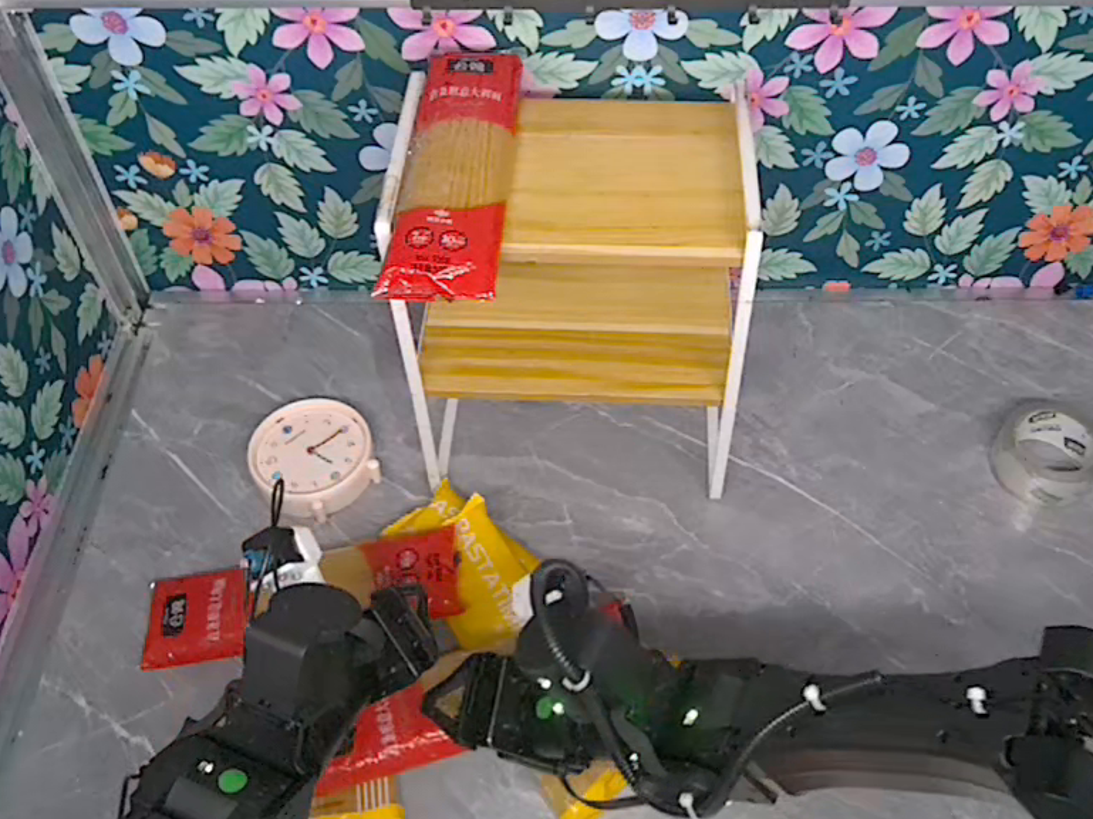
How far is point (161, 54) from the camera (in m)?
1.022
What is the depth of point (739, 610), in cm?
97.8
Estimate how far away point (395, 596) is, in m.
0.759
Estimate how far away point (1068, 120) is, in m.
1.087
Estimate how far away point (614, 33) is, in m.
1.009
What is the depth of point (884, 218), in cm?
119.0
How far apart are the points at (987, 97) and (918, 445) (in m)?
0.365
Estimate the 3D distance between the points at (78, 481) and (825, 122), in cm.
88.6
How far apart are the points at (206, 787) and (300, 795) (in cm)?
5.7
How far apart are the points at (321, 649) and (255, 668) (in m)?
0.040
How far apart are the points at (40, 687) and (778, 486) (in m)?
0.727
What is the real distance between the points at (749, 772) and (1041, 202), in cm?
82.1
